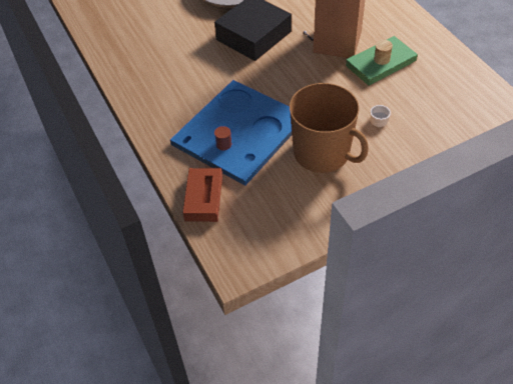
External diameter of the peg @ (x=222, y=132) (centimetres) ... 2.4 cm
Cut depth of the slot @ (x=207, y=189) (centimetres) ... 0.8 cm
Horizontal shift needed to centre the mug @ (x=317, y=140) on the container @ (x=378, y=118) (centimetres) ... 11.2 cm
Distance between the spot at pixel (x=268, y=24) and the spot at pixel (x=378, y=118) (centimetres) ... 26.7 cm
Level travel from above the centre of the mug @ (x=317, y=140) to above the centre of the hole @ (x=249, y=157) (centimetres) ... 11.0 cm
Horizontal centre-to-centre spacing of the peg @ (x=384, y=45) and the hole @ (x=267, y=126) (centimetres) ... 24.2 cm
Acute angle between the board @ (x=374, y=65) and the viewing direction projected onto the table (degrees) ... 59 deg
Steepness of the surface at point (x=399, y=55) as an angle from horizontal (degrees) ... 0 deg
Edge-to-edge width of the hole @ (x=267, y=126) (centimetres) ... 4.5 cm
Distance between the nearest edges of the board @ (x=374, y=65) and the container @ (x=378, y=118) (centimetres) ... 6.4 cm
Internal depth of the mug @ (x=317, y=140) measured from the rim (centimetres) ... 9.2 cm
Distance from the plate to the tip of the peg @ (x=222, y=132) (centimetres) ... 2.8 cm
